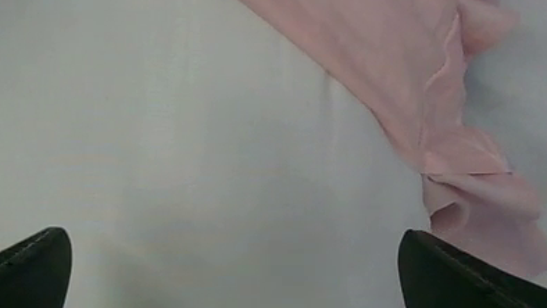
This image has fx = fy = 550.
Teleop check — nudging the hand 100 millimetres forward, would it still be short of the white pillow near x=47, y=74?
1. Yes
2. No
2
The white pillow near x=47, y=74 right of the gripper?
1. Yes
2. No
2
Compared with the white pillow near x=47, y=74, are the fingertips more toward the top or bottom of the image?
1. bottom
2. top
1
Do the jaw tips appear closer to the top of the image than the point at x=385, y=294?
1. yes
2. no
1
